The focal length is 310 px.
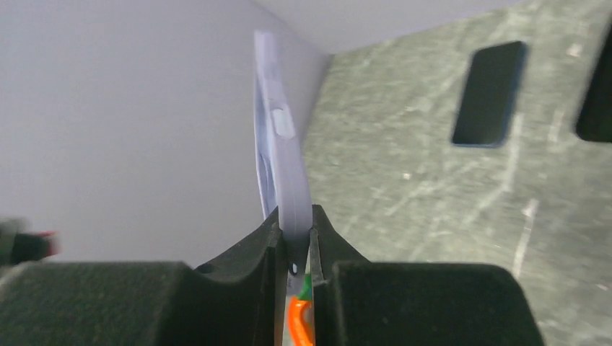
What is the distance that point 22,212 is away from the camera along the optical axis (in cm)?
52.1

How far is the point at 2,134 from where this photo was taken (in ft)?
1.631

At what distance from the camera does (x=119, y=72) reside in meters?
0.572

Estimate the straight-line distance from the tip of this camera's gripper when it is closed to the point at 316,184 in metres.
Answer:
0.521

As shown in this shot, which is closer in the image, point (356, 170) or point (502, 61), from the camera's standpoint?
point (502, 61)

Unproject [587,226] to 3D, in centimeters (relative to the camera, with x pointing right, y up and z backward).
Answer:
(27.3, -5.4, -30.6)

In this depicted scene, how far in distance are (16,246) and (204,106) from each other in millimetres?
495

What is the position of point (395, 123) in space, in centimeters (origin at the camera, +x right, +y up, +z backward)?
(14.6, 8.4, -54.7)

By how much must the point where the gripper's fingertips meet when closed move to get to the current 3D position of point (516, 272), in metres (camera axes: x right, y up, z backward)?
(0.230, -0.092, -0.190)

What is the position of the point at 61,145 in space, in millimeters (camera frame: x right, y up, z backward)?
(-435, 45, -539)

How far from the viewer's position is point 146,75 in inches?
23.49

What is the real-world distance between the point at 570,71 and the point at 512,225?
0.191m

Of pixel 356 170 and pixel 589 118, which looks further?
pixel 356 170

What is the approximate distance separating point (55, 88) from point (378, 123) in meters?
0.563

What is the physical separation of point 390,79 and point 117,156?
0.535 m

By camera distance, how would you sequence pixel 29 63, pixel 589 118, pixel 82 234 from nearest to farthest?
pixel 589 118 < pixel 29 63 < pixel 82 234

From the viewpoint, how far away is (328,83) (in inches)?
29.71

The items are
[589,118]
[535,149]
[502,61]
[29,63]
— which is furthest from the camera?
[29,63]

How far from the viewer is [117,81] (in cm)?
57.2

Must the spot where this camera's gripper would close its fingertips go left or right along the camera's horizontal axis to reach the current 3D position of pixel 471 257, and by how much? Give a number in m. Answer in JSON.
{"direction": "right", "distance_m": 0.202}

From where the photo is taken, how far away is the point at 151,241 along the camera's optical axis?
2.096ft

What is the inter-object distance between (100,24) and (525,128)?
0.688 meters

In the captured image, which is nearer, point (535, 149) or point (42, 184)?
point (535, 149)

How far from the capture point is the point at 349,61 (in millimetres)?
717

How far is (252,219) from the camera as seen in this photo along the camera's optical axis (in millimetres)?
759

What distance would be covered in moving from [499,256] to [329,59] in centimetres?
62.8

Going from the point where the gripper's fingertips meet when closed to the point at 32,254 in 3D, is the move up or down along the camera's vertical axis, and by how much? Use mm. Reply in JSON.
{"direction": "down", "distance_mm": 39}
